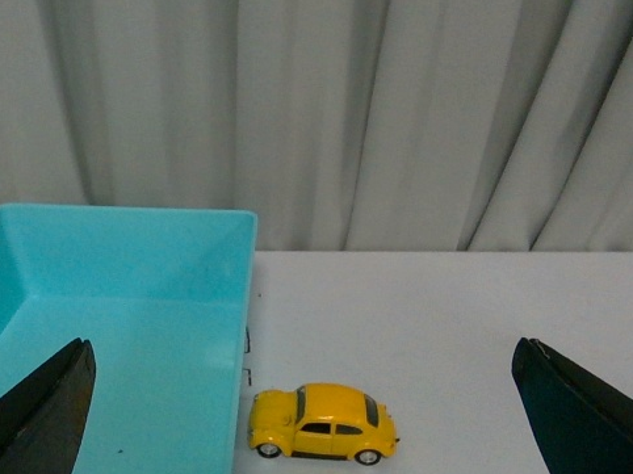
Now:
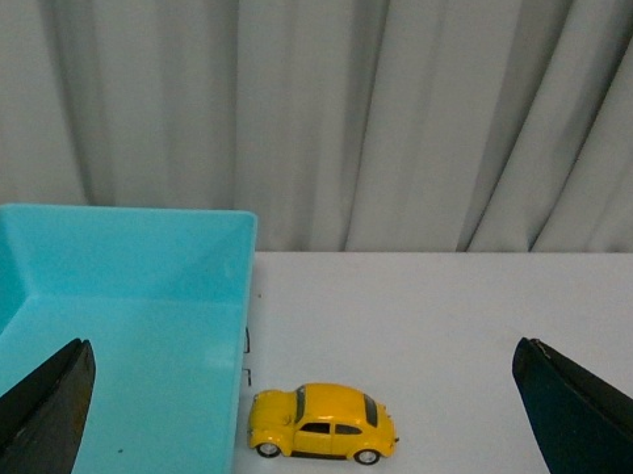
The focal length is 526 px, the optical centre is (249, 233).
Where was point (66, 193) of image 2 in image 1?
[65, 193]
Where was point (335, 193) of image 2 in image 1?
[335, 193]
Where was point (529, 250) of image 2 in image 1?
[530, 249]
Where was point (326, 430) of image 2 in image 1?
[326, 430]
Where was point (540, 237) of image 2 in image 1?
[541, 236]
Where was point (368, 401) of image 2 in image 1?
[369, 401]
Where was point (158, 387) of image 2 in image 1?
[158, 388]
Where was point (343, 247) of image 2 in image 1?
[343, 246]
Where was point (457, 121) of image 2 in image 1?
[458, 120]
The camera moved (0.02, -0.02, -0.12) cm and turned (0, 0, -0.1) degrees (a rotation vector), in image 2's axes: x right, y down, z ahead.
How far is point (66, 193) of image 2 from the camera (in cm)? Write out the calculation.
Match in image 1: (65, 193)
Lens distortion: small
Corrected for the turn = (65, 193) rotated by (0, 0, 0.1) degrees = (65, 193)
Shift in x = 65 - 66 = -1 px, too small to triangulate
Estimated depth ≈ 54.8 cm
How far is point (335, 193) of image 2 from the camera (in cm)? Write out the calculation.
Match in image 1: (335, 193)
Lens distortion: small
Corrected for the turn = (335, 193) rotated by (0, 0, 0.1) degrees = (335, 193)
Shift in x = 335 - 335 = 0 px, too small to triangulate
Estimated depth ≈ 56.7 cm
